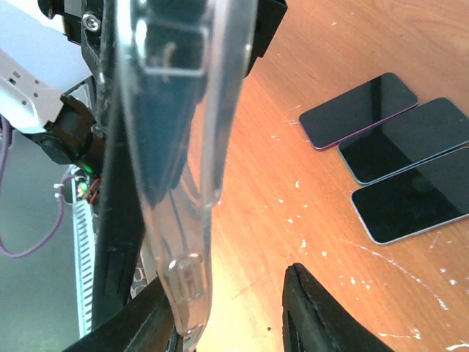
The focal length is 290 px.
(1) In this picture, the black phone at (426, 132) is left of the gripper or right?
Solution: Right
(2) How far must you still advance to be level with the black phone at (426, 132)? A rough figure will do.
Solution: 26 cm
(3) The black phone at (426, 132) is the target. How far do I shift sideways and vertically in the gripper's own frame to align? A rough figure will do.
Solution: Right: 23 cm, then down: 4 cm
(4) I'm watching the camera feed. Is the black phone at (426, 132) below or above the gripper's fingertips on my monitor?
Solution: Above
